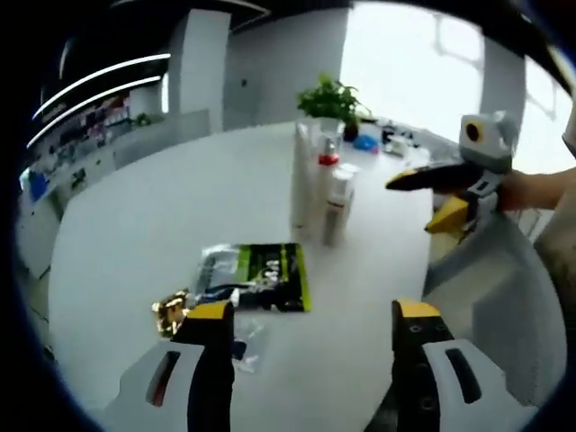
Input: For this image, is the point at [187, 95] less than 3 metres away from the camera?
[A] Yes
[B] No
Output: A
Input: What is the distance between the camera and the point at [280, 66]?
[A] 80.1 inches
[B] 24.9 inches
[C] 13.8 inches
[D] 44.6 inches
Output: A
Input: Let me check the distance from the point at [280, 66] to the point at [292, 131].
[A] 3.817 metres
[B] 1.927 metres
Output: B
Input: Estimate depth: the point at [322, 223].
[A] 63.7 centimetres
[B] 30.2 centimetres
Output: B
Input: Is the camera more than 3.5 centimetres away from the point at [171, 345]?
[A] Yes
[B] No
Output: A
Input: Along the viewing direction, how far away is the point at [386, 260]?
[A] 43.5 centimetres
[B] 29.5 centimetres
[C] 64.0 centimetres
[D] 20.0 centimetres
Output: B
